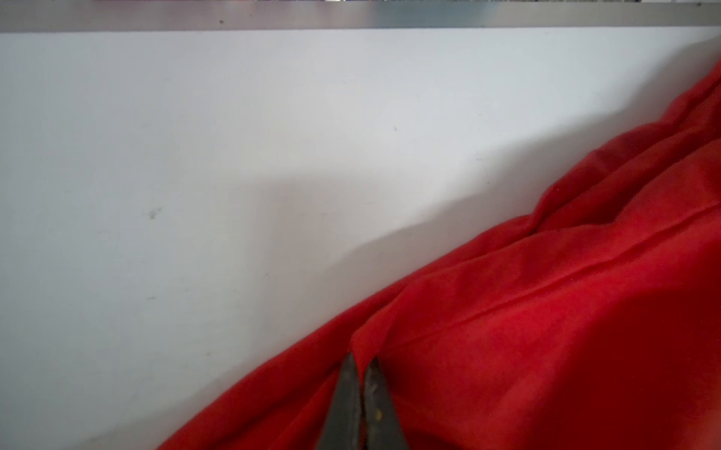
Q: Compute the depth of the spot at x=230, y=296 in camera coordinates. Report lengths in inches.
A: Roughly 3.9 in from the viewpoint.
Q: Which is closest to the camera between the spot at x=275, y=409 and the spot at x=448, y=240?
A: The spot at x=275, y=409 is in front.
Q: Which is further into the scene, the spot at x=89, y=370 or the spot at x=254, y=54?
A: The spot at x=254, y=54, by depth.
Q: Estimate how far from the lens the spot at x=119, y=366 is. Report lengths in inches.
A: Around 3.6 in.
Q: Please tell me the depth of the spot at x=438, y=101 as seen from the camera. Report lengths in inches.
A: Approximately 4.9 in.
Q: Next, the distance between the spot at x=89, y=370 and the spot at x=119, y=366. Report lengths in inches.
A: The distance is about 0.4 in.
